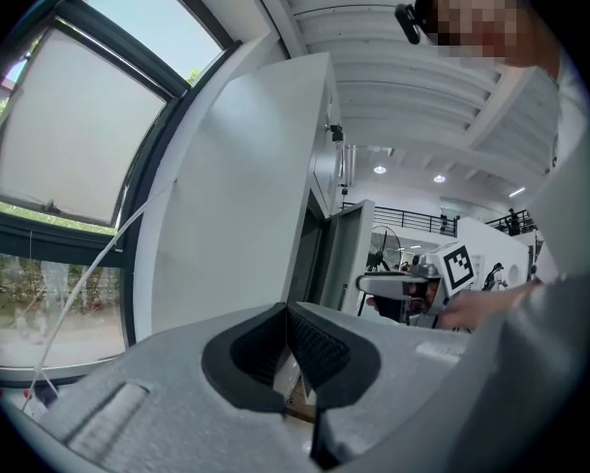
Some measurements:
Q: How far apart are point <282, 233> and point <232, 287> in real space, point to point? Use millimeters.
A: About 129mm, straight-line.
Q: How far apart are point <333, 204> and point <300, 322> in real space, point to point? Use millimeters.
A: About 493mm, straight-line.
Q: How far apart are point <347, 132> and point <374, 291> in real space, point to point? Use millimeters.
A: About 1920mm, straight-line.
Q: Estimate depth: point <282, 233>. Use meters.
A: Roughly 0.217m.
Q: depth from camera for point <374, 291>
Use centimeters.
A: About 19.7cm.
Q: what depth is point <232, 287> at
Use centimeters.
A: Maybe 23.3cm.
